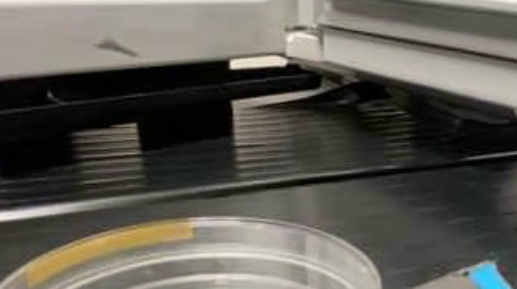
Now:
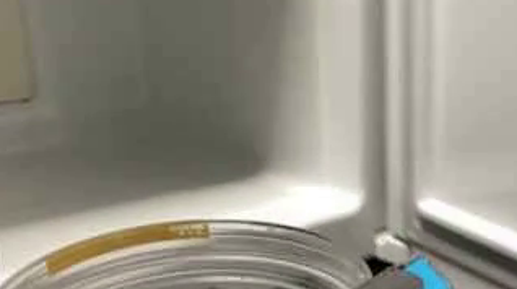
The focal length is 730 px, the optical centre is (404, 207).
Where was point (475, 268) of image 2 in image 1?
[385, 32]
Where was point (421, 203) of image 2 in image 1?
out of view
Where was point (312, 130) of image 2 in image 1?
out of view
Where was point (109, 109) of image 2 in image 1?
out of view
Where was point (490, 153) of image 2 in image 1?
out of view
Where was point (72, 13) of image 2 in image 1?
out of view
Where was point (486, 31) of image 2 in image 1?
out of view
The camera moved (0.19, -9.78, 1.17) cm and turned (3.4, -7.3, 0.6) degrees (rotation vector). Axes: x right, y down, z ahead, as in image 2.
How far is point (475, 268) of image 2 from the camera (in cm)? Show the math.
Match in image 1: (385, 32)
Lens distortion: small
Corrected for the turn = (385, 32) rotated by (-3.4, 7.3, -0.6) degrees = (476, 76)
Parallax in y = 76 − 268 = -192 px
Pixels from centre = 76 − 207 = -131 px
Depth = (focal length × move down − pixels from centre × move ahead) ÷ parallax = (730 × (-9.78) − (-131) × 1.17) ÷ (-192) = (-7139.4 − (-153.27)) ÷ (-192) = -6986.13 ÷ (-192) = 36.4 cm
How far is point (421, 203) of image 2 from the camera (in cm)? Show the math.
Match in image 1: out of view, so can't triangulate
Depth by eye ≈ 39.2 cm
